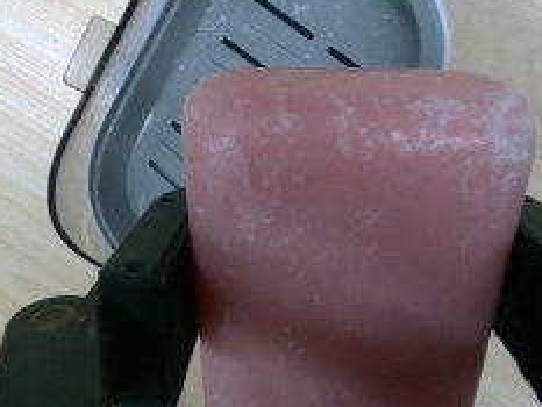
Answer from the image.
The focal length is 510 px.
Say the depth of the grey slotted soap dish at (271, 38). In mm, please. If something is missing from the image, reply skip.
155mm
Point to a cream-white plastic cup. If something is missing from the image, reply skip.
skip
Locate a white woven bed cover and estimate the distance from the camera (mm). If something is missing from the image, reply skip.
skip
